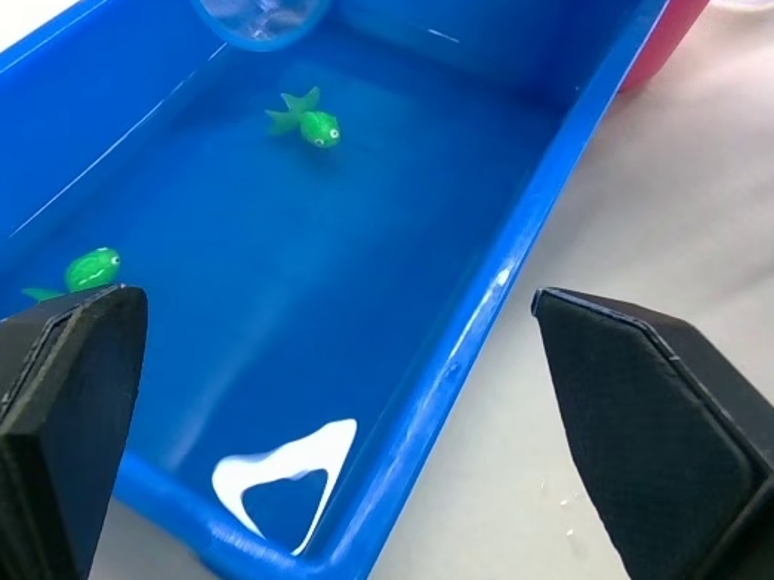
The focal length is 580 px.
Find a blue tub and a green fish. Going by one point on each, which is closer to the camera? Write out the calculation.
Blue tub: at (327, 287), depth ≈ 23.8 cm
Green fish: at (317, 125), depth ≈ 26.9 cm
Compare the depths: 23.8 < 26.9
Closer: blue tub
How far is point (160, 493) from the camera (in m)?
0.127
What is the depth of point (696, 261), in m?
0.284
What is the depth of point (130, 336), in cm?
9.0
